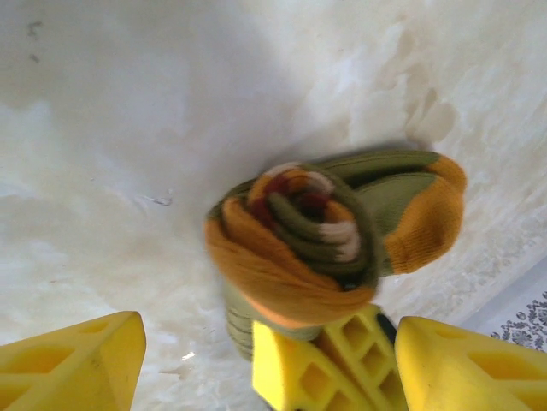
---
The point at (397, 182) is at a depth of 14.7 centimetres.
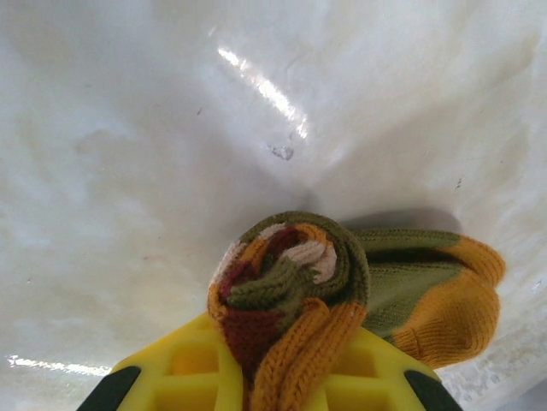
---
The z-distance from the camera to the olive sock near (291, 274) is 7.7 centimetres.
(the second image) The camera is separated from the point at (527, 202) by 14.4 centimetres.
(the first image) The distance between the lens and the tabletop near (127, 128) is 9.1 centimetres.
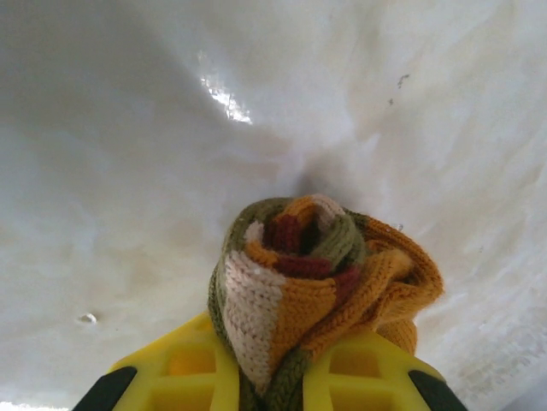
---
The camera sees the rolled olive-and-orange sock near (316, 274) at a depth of 6.7 centimetres.
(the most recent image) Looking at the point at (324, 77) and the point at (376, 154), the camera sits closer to the point at (324, 77).
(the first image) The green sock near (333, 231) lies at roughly 10.3 centimetres from the camera.
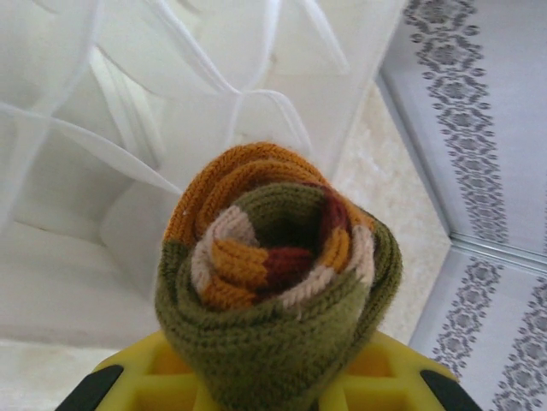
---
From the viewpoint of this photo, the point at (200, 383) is 5.9 centimetres away.
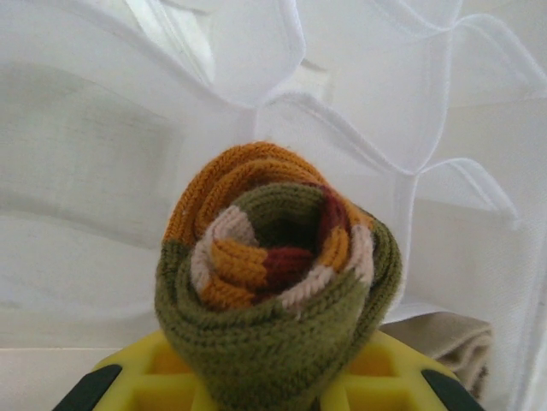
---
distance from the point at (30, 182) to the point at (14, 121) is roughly 2.7 centimetres
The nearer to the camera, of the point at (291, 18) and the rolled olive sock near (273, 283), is the rolled olive sock near (273, 283).
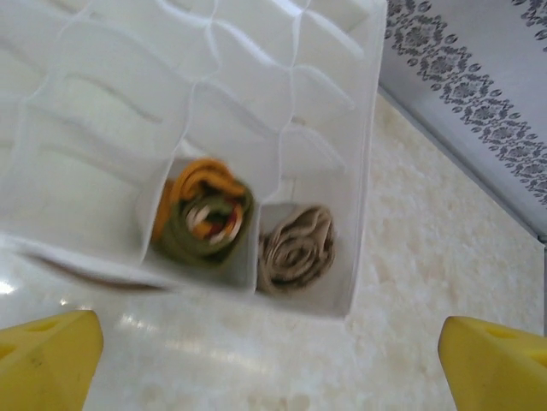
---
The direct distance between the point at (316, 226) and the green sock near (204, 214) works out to 9.3 centimetres.
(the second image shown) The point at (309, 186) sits 9.4 centimetres from the camera.
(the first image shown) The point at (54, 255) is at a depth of 10.5 centimetres.
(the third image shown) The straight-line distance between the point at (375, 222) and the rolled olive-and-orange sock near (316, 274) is 3.2 centimetres.
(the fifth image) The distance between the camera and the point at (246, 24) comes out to 18.5 centimetres.
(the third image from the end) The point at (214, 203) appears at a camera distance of 7.5 centimetres.
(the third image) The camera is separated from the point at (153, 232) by 8.4 centimetres.
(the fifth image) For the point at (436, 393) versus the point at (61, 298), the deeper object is the point at (61, 298).
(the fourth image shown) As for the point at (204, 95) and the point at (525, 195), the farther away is the point at (525, 195).
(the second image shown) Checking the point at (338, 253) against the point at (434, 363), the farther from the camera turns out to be the point at (434, 363).
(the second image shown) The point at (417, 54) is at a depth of 8.0 centimetres.
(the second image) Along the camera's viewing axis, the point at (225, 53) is 6.5 centimetres out.
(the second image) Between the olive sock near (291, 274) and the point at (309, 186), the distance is 2.8 centimetres.
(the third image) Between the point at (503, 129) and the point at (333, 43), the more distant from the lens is the point at (503, 129).
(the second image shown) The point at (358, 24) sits 7.0 centimetres from the camera.
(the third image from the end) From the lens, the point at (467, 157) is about 53.9 centimetres away.
